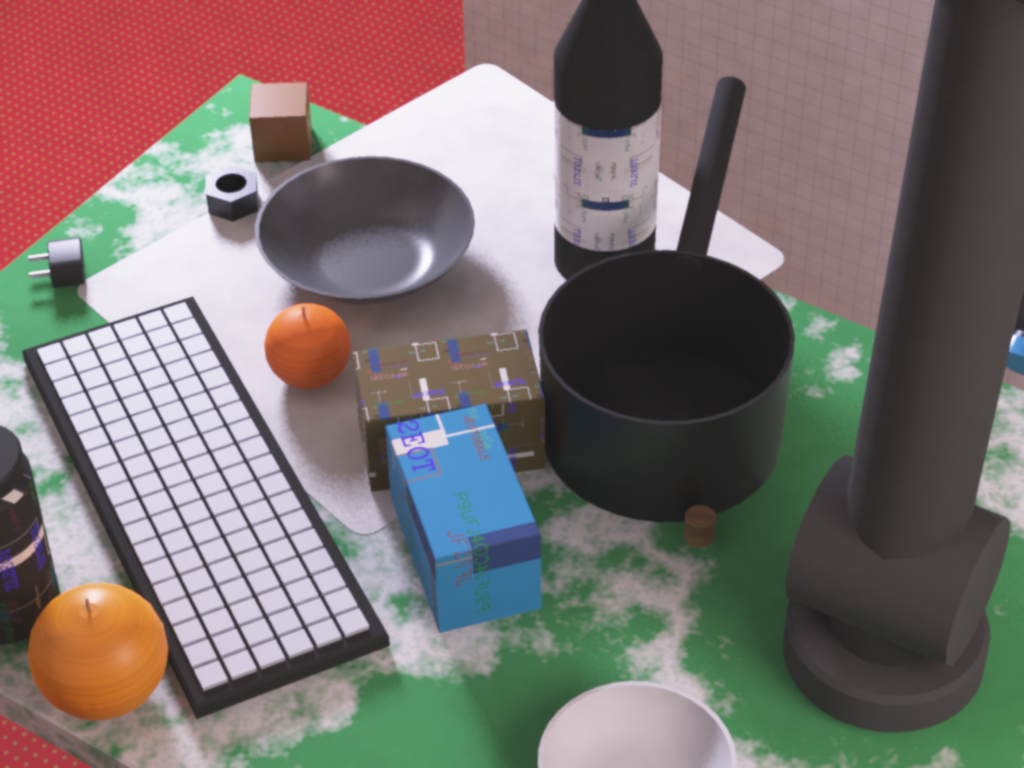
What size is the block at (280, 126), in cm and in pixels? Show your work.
Actual size ≈ 6.1 cm
Edge pixels: (279, 83), (281, 161)
Size in the image = sqrt((281 - 279)^2 + (161 - 83)^2) = 78 px
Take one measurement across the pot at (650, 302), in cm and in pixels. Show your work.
Actual size ≈ 15.7 cm
Edge pixels: (543, 310), (775, 293)
Size in the image = sqrt((775 - 543)^2 + (310 - 293)^2) = 233 px
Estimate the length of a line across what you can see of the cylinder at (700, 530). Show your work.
Actual size ≈ 2.8 cm
Edge pixels: (700, 505), (700, 547)
Size in the image = 547 - 505 = 42 px
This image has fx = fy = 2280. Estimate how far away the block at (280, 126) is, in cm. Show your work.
Distance from the camera = focal length * actual size / size in the image = 2280 * 6.1 / 78 = 178.3 cm
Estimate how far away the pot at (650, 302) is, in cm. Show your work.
Distance from the camera = focal length * actual size / size in the image = 2280 * 15.7 / 233 = 153.6 cm
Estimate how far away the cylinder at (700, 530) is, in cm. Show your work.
Distance from the camera = focal length * actual size / size in the image = 2280 * 2.8 / 42 = 152.0 cm
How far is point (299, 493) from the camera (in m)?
1.52
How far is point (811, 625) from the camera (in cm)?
140.9
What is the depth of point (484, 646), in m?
1.45
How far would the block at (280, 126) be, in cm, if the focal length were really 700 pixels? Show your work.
Distance from the camera = focal length * actual size / size in the image = 700 * 6.1 / 78 = 54.7 cm
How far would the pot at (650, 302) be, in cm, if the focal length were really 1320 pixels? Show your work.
Distance from the camera = focal length * actual size / size in the image = 1320 * 15.7 / 233 = 88.9 cm
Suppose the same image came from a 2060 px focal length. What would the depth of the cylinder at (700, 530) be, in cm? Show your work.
Distance from the camera = focal length * actual size / size in the image = 2060 * 2.8 / 42 = 137.3 cm
